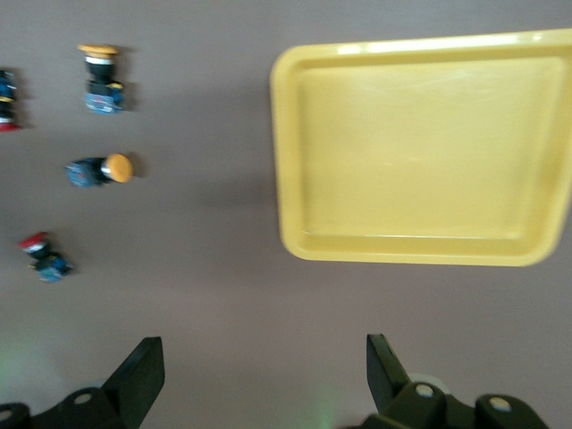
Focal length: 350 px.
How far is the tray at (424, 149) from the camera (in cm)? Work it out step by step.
Physical span ≈ 26.4 cm
Edge pixels: (420, 39), (432, 263)
Apparent span = √((432 − 420)² + (263 − 39)²) = 224 px
Distance from the camera = focal length × physical span ÷ apparent span = 350 × 26.4 ÷ 224 = 41.2 cm
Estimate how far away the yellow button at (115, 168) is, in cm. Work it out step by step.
Physical span ≈ 3.5 cm
Edge pixels: (104, 168), (132, 168)
Apparent span = 132 − 104 = 28 px
Distance from the camera = focal length × physical span ÷ apparent span = 350 × 3.5 ÷ 28 = 43.8 cm
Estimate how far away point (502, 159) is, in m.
0.41
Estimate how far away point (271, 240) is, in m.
0.50
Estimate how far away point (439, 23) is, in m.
0.36
